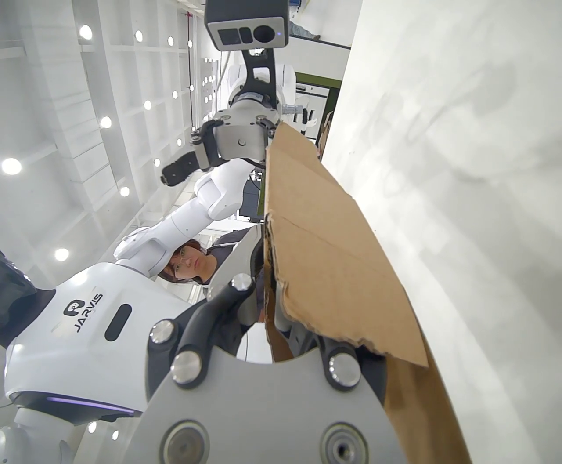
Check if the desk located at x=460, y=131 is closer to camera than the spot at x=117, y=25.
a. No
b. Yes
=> b
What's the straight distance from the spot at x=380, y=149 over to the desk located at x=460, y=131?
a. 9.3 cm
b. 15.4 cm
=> b
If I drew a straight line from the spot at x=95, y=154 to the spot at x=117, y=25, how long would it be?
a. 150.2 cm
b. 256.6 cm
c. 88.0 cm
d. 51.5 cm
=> b
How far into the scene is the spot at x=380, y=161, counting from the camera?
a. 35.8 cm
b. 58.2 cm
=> a
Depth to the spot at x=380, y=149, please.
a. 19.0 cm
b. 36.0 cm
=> b
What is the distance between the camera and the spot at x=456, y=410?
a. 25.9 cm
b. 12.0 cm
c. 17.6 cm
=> c
